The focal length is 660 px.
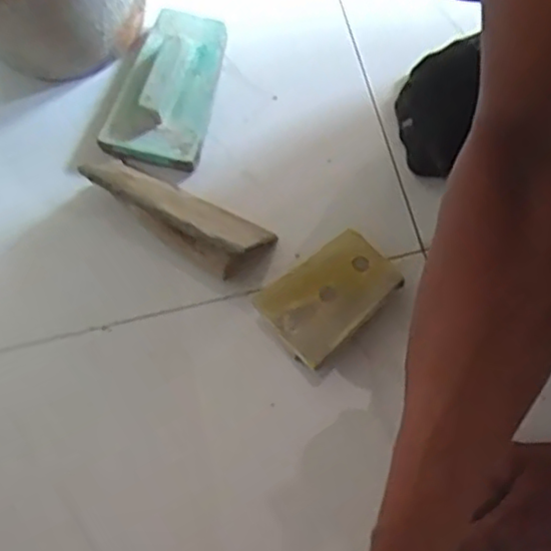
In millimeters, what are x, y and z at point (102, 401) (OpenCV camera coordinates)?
(-135, 103, 532)

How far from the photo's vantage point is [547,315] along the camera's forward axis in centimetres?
34.3

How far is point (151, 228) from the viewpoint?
1.812ft

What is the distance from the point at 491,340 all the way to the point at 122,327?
0.314 metres

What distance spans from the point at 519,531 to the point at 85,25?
1.704 ft

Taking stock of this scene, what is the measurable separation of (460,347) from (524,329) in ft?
0.120

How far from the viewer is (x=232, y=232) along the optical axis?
0.520 m

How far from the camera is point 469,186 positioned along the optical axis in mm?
328

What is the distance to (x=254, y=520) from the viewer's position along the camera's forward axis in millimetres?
502

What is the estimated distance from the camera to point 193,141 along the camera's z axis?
1.934 ft

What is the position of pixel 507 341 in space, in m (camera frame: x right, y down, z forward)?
(0.122, 0.036, 0.336)

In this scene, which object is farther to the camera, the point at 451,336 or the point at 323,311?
the point at 323,311

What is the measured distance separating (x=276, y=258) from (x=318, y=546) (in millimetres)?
236

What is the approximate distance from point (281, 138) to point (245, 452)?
0.921 feet

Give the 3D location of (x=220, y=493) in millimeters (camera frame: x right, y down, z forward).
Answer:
(-41, 174, 512)

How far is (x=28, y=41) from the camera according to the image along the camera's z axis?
0.579 metres

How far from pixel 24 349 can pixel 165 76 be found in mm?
256

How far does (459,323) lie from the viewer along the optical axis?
33.2 cm

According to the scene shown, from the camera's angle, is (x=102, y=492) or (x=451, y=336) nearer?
(x=451, y=336)

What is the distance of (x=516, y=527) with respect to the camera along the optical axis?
1.427ft
